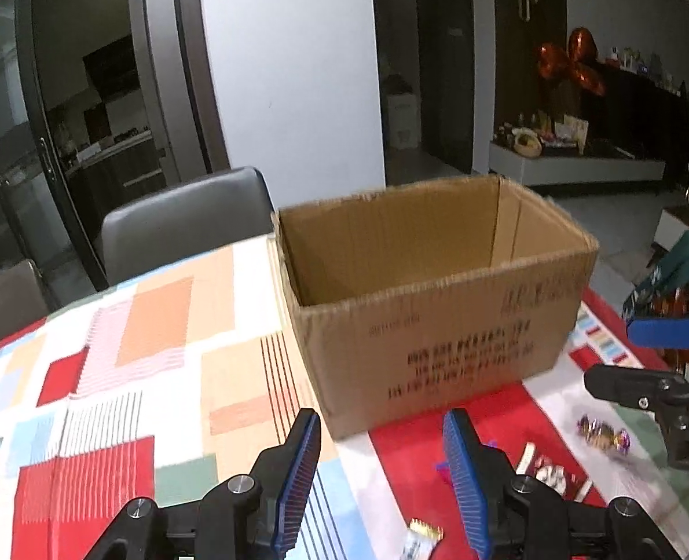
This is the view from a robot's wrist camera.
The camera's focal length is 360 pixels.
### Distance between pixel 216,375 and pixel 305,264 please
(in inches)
6.3

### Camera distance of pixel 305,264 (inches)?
13.5

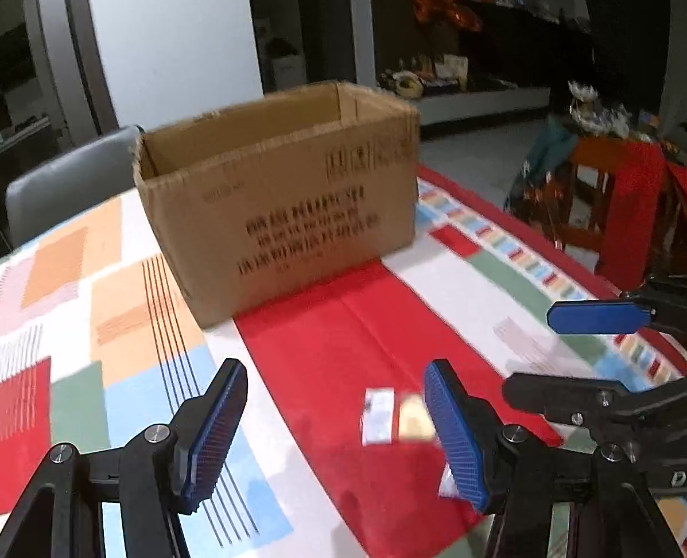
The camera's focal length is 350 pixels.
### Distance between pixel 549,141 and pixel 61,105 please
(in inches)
66.8

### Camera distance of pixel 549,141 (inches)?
19.1

